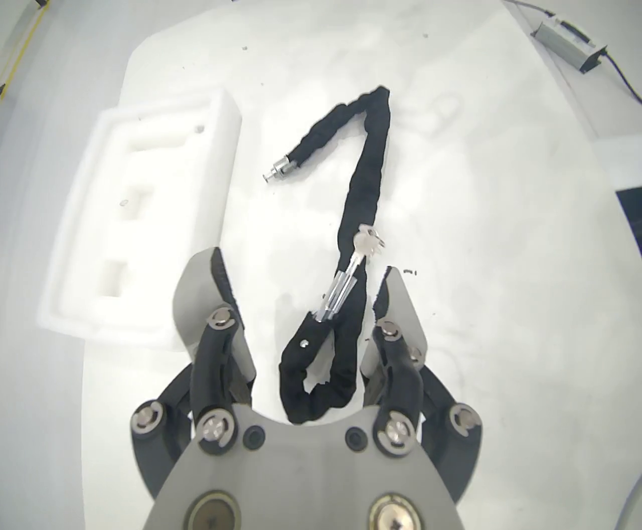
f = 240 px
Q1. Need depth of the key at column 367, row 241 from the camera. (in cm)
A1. approx. 22.1cm

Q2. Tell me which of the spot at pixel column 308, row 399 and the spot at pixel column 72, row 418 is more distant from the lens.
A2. the spot at pixel column 72, row 418

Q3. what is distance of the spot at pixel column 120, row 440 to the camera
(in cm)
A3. approx. 24.5cm

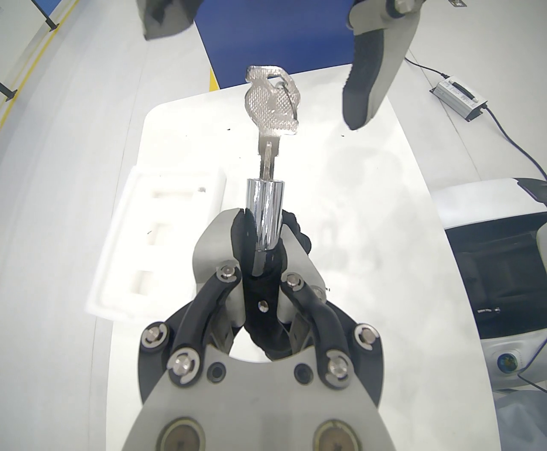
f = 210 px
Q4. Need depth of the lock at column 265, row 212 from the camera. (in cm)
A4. approx. 10.5cm

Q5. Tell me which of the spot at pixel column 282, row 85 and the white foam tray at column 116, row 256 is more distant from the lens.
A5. the white foam tray at column 116, row 256

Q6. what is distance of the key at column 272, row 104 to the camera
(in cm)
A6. approx. 9.8cm

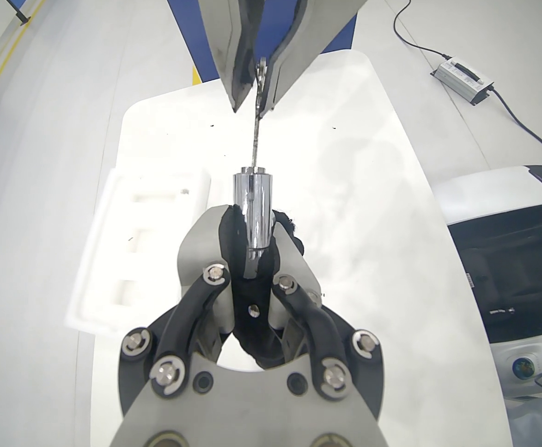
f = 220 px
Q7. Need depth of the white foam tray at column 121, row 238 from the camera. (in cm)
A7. approx. 37.1cm

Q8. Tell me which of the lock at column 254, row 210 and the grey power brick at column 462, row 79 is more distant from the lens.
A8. the grey power brick

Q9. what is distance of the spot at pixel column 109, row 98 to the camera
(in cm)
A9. approx. 146.1cm

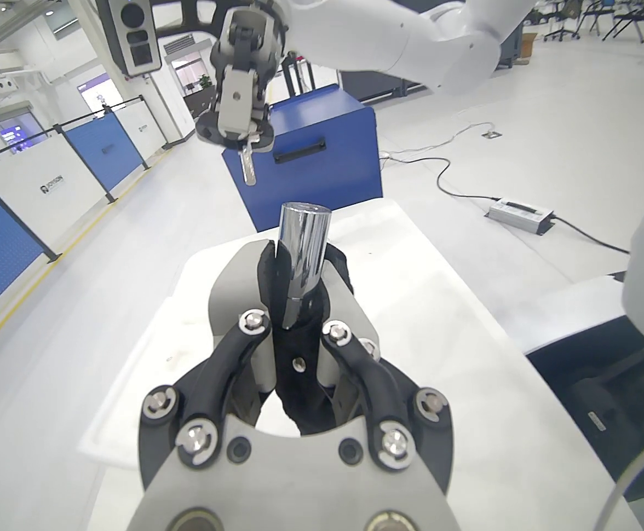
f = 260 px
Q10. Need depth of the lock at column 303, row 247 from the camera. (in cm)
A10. approx. 10.2cm

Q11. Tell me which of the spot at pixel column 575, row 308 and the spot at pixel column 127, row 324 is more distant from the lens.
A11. the spot at pixel column 127, row 324

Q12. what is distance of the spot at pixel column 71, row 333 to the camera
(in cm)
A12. approx. 153.7cm

